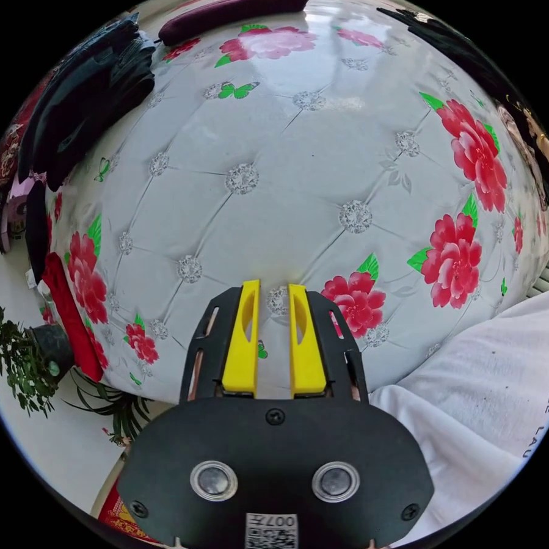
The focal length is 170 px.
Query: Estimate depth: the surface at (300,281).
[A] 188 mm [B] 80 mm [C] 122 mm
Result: [A]
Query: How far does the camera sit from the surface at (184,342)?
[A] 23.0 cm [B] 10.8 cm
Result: [A]
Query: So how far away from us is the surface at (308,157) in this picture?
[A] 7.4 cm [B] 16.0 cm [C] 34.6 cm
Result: [B]
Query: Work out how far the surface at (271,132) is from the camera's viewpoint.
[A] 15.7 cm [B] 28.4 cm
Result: [A]
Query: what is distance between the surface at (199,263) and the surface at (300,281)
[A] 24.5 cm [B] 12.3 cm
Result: [B]
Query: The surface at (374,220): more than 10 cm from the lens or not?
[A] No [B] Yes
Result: [B]
